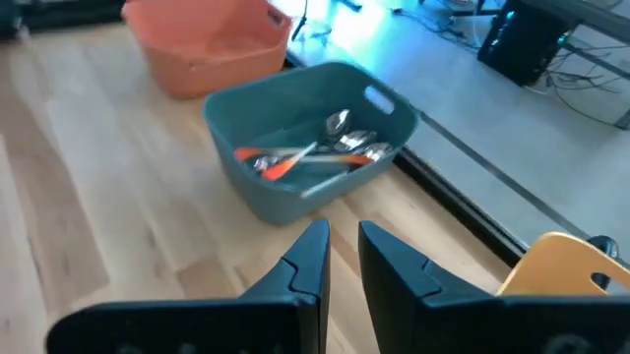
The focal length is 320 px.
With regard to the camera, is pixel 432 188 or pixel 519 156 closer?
pixel 432 188

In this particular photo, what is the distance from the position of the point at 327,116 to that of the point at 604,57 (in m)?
3.153

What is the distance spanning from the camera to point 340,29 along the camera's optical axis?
2.610 metres

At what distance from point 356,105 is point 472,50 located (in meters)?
2.825

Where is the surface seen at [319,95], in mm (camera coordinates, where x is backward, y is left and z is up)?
(-412, 2, 104)

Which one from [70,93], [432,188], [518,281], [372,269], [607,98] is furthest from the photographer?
[607,98]

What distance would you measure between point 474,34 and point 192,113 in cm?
316.0

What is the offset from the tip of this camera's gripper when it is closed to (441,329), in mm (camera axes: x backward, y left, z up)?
(57, -9, -7)

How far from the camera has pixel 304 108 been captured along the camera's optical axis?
1.344 feet

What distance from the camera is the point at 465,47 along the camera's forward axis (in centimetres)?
273.8

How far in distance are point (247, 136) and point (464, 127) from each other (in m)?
1.870

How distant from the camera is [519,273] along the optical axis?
0.884 ft

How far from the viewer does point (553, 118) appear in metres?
2.189

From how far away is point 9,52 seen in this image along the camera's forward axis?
440 mm

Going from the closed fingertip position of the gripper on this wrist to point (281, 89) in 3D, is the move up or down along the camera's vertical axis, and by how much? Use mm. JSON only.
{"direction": "up", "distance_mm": 119}

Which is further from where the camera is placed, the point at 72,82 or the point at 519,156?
the point at 519,156

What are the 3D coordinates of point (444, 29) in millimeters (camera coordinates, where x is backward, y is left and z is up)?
(-2887, -1120, 1348)

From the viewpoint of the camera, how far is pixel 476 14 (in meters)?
2.968

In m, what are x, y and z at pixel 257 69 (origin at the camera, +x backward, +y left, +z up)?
(-0.460, 0.092, 0.156)

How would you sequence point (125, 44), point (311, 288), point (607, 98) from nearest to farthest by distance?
point (311, 288), point (125, 44), point (607, 98)

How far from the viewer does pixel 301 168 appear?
1.221 ft

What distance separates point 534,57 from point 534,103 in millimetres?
336

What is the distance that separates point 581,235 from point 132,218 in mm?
1887

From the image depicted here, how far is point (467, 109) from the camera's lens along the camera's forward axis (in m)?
2.099

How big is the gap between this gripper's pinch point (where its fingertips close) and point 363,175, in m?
0.234

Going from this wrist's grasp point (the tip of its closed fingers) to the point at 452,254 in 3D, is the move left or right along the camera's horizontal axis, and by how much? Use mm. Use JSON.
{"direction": "right", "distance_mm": 125}
